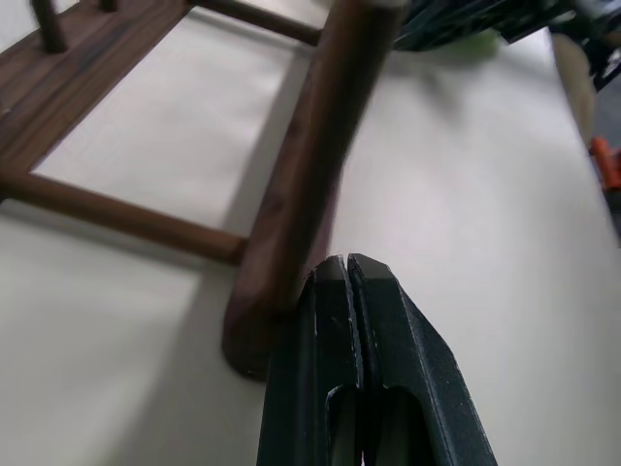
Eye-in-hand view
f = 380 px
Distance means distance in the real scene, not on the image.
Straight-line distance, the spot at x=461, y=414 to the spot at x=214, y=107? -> 15.6 cm
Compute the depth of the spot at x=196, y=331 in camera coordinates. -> 10.8 cm
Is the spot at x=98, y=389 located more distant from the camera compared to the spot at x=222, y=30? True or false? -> false
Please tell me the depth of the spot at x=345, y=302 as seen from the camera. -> 7.1 cm
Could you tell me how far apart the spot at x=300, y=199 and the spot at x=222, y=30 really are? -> 18.9 cm
